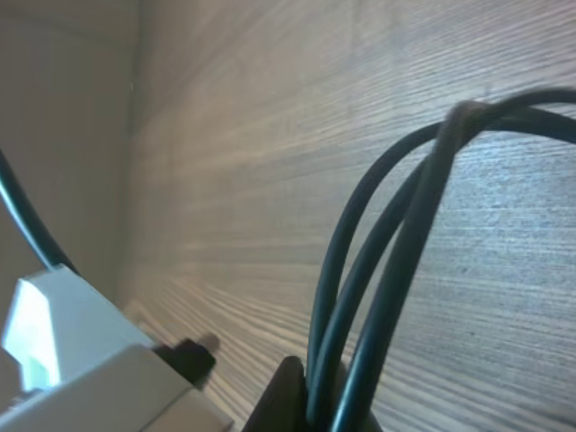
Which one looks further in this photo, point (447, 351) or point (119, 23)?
point (119, 23)

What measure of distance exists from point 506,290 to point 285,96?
239mm

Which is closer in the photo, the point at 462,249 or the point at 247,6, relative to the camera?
the point at 462,249

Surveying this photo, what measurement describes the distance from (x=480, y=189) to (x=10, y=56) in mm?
766

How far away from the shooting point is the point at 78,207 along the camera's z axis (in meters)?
0.772

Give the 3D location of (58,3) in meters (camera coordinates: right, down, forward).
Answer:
(-0.372, -0.346, 0.756)

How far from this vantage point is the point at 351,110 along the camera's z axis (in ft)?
0.972

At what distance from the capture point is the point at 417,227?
0.206ft

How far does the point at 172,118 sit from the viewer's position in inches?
24.08

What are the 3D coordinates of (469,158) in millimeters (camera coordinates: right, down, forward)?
(89, -28, 217)

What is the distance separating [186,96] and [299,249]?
1.049 ft

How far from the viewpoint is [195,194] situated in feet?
1.710

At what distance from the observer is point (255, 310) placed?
38.5cm

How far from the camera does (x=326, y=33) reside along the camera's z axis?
0.328 meters

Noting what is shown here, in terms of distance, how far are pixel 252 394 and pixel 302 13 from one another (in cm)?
31.0

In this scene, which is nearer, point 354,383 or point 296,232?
point 354,383

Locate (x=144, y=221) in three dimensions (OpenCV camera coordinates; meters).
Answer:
(-0.210, 0.008, 0.685)

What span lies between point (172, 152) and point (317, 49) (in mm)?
318

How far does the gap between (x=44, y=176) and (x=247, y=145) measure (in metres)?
0.479

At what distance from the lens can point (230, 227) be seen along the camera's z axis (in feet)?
1.432

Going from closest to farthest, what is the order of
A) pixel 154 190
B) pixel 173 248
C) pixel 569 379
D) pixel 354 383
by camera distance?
pixel 354 383
pixel 569 379
pixel 173 248
pixel 154 190

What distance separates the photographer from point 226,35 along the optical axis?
481mm

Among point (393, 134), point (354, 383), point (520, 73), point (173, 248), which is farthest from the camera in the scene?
point (173, 248)
